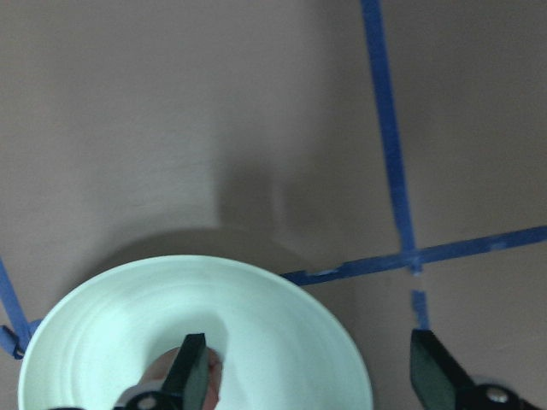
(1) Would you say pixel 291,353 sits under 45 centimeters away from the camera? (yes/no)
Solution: yes
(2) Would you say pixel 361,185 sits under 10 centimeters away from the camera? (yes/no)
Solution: no
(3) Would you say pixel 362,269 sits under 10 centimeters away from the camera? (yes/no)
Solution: no
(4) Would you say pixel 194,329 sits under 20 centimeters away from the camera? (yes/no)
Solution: no
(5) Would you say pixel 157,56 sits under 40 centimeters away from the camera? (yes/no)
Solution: yes
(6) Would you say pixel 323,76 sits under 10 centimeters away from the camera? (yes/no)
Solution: no
